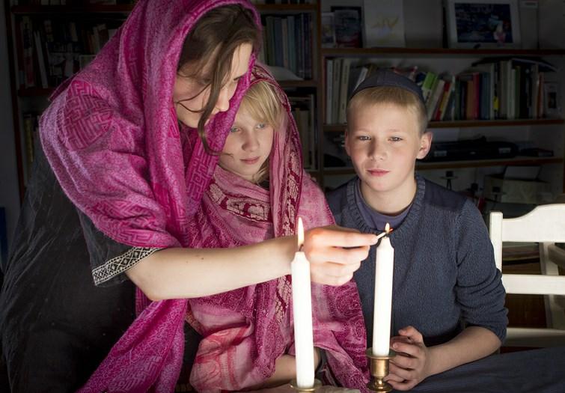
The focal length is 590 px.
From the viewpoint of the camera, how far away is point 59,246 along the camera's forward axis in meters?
1.00

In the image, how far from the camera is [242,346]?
1149 millimetres

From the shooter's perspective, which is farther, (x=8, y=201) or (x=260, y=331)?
(x=8, y=201)

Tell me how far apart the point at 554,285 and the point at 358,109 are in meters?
0.61

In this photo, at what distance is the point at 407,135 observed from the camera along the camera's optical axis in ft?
4.35

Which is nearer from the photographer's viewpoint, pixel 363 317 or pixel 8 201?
pixel 363 317

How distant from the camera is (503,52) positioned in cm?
314

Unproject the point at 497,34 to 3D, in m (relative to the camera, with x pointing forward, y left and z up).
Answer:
(3.27, -1.19, 0.90)

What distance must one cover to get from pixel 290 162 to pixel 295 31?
5.76 feet

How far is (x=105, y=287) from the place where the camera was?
1.01m

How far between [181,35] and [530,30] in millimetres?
3031

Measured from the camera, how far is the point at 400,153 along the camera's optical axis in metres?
1.31

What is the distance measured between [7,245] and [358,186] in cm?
211

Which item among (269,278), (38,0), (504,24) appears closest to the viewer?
(269,278)

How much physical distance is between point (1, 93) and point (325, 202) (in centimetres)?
207

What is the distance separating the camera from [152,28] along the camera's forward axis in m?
0.92

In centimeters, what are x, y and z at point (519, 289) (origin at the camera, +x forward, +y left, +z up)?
(138, -55, -22)

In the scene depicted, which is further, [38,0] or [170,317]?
[38,0]

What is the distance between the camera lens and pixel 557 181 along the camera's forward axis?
331 cm

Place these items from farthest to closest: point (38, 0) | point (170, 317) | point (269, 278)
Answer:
point (38, 0)
point (170, 317)
point (269, 278)

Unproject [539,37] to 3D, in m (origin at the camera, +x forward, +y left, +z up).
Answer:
(3.39, -1.47, 0.91)

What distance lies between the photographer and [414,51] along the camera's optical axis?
298 cm

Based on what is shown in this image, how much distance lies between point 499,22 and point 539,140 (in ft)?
2.34
